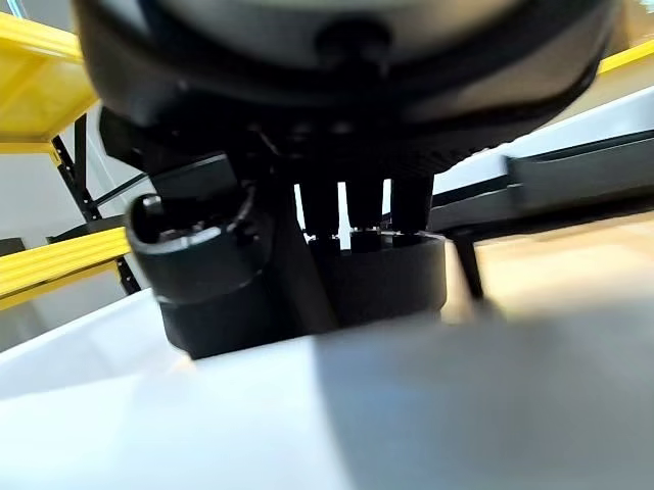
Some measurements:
| camera depth of pixel <497, 354> | 10.7 centimeters |
| pixel <467, 474> observed depth | 6.6 centimeters |
| estimated 3D distance, pixel <497, 354> to pixel <318, 280> | 7.3 centimeters |
| pixel <318, 280> distance to camera | 8.1 centimeters |
| measured distance pixel <308, 346> to pixel <364, 395> | 1.9 centimeters |
| pixel <308, 346> z distance from camera | 8.3 centimeters |
| pixel <364, 395> depth (from camera) | 7.3 centimeters |
| est. distance pixel <467, 474> to pixel <114, 435> | 9.5 centimeters |
